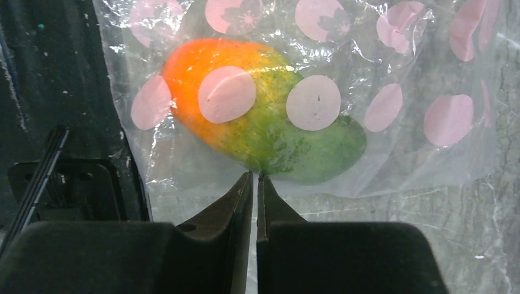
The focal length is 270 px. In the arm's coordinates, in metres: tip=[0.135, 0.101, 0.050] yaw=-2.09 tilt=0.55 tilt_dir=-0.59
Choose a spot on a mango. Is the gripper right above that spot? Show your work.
Mango: at (289, 152)
Spot straight below the gripper: (254, 151)
Error right in the image: about 0.018 m
Error up in the image: about 0.018 m
Image right, in the arm's axes = (cos(yaw), sin(yaw)) = (cos(-2.09), sin(-2.09)) = (-0.496, -0.868)
Image up, in the arm's axes = (-sin(yaw), cos(yaw)) = (0.868, -0.496)
Move = error right * image right + error up * image up = 0.018 * (-0.496, -0.868) + 0.018 * (0.868, -0.496) = (0.007, -0.025) m
Goal = tip + move = (0.135, 0.101) + (0.007, -0.025) = (0.142, 0.076) m
Distance to move = sqrt(0.007^2 + (-0.025)^2) = 0.026 m
Lined up (within 0.02 m)? 0.026 >= 0.02, so no
